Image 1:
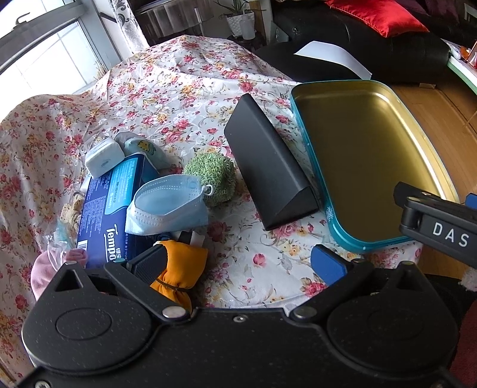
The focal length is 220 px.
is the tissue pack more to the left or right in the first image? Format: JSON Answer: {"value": "left"}
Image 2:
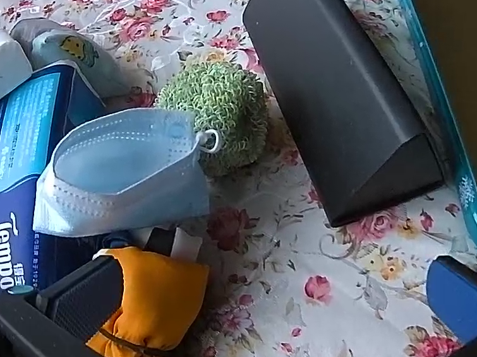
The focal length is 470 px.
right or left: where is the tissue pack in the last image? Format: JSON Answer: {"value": "left"}
